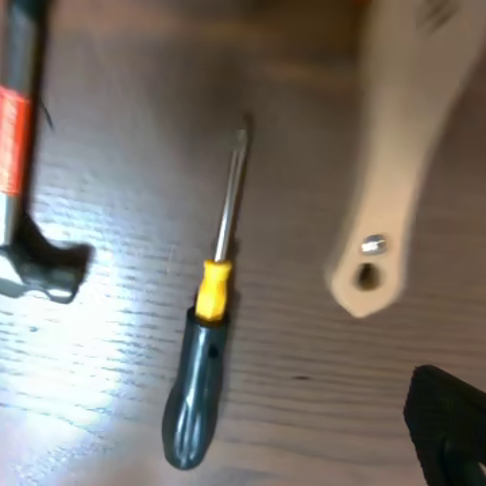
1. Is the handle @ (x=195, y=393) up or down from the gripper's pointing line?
down
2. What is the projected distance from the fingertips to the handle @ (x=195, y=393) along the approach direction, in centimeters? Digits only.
6.5
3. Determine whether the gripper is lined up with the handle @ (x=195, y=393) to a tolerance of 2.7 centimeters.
No
